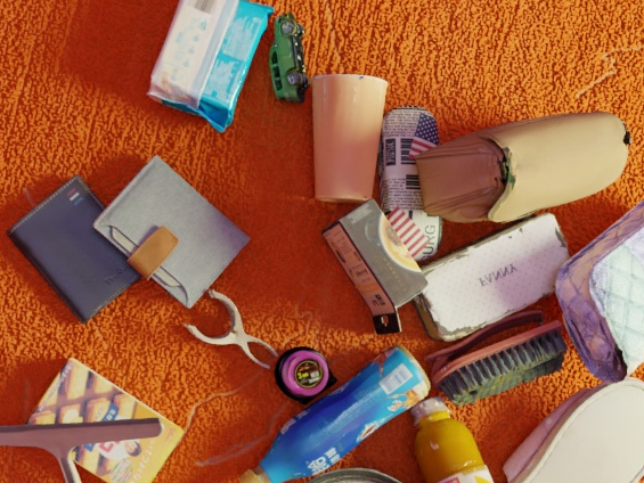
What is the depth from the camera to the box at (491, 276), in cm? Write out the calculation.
Edges: (417, 312), (566, 241)
True span across the view ≈ 17.5 cm
Span in the image = sqrt((566 - 417)^2 + (312 - 241)^2) = 165 px
Focal length ≈ 1050 px
Distance from the camera = focal length * true span / span in the image = 1050 * 17.5 / 165 = 111.4 cm
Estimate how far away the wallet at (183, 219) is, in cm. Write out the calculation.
Edges: (122, 190), (220, 274)
True span across the view ≈ 13.2 cm
Span in the image = sqrt((220 - 122)^2 + (274 - 190)^2) = 129 px
Distance from the camera = focal length * true span / span in the image = 1050 * 13.2 / 129 = 107.4 cm
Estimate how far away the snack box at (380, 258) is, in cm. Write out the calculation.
Edges: (338, 219), (400, 330)
True span across the view ≈ 12.9 cm
Span in the image = sqrt((400 - 338)^2 + (330 - 219)^2) = 127 px
Distance from the camera = focal length * true span / span in the image = 1050 * 12.9 / 127 = 106.7 cm
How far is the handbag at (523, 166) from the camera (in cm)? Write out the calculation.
Edges: (421, 195), (631, 139)
True span across the view ≈ 21.8 cm
Span in the image = sqrt((631 - 421)^2 + (195 - 139)^2) = 217 px
Distance from the camera = focal length * true span / span in the image = 1050 * 21.8 / 217 = 105.5 cm
